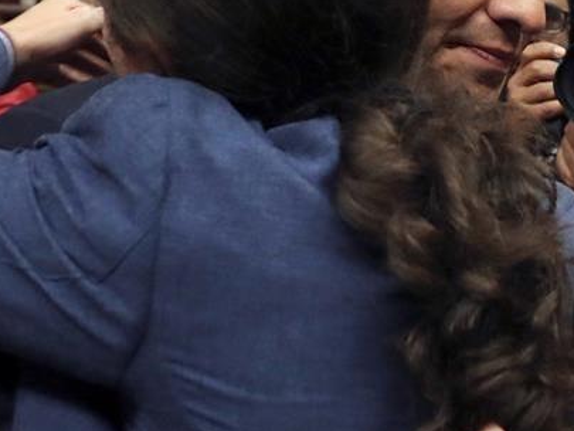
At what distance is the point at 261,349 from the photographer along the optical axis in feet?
1.84

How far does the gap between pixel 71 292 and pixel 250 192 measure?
8 cm

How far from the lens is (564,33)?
1.28 metres

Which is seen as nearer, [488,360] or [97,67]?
[488,360]

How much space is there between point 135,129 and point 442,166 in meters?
0.12

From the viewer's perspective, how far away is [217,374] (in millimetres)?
563

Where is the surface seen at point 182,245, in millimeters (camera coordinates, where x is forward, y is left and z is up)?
(555, 41, -12)

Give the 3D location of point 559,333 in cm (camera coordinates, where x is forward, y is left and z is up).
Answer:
(57, -11, -5)

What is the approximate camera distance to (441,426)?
0.56 meters

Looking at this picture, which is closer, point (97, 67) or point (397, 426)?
point (397, 426)

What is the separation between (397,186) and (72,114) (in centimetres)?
16

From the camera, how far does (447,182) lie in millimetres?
551

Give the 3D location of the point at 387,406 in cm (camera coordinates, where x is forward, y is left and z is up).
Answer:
(58, -4, -8)

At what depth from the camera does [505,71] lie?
0.93 meters

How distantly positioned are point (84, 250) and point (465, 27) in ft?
1.41

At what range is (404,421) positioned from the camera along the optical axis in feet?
1.89

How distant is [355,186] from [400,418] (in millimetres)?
101

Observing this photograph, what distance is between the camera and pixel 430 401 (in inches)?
22.6

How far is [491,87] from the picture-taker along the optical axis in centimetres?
93

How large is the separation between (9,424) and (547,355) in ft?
0.76
